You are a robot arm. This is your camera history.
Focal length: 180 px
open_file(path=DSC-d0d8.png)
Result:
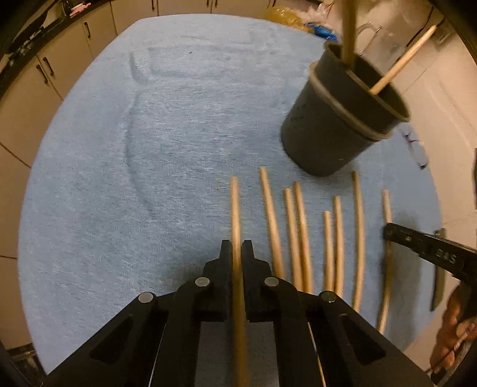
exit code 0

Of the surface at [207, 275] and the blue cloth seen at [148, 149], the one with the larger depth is the blue cloth seen at [148, 149].
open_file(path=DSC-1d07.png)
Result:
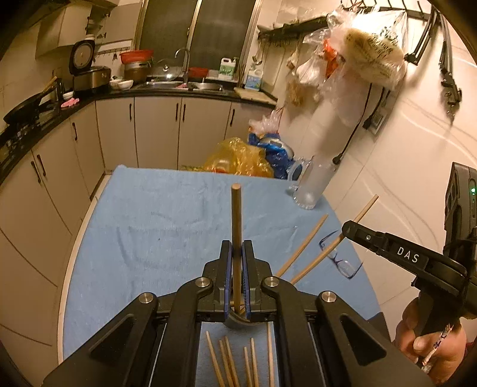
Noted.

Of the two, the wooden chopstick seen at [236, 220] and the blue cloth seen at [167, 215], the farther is the blue cloth.
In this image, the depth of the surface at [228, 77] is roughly 1507 mm.
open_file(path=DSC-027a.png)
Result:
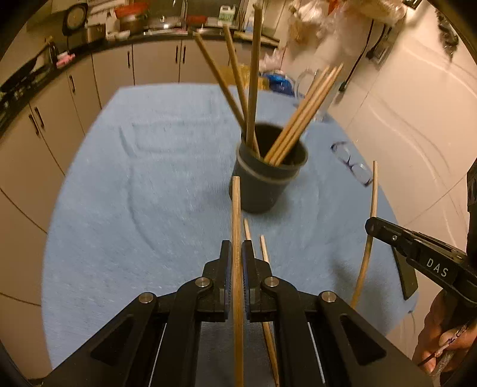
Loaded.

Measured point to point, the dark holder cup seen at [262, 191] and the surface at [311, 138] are 283 mm apart.
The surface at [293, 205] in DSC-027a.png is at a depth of 281 mm.
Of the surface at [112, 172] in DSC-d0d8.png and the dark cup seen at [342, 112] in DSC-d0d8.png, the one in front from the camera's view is the dark cup seen at [342, 112] in DSC-d0d8.png.
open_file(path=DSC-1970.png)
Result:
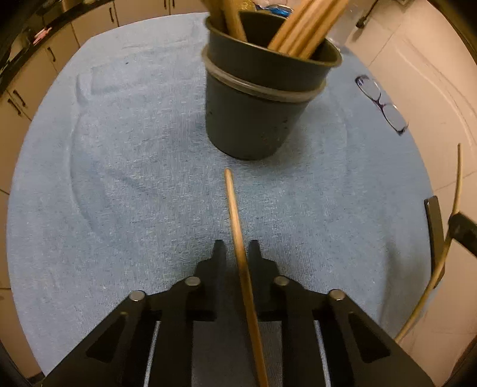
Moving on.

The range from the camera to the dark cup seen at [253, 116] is 101 mm.
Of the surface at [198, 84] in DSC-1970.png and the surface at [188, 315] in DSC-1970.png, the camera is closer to the surface at [188, 315] in DSC-1970.png.
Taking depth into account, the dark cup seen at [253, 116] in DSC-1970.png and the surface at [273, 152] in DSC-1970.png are 59 mm apart.
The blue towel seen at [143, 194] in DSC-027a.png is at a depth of 236 mm.
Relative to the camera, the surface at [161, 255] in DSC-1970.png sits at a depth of 121 mm.
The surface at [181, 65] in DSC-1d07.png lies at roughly 1378 mm from the camera.
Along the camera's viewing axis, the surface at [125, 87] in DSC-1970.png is 160 mm out.
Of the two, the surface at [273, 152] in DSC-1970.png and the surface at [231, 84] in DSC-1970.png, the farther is the surface at [273, 152] in DSC-1970.png.
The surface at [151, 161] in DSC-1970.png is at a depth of 140 mm.
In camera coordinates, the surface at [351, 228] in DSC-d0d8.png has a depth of 153 mm.
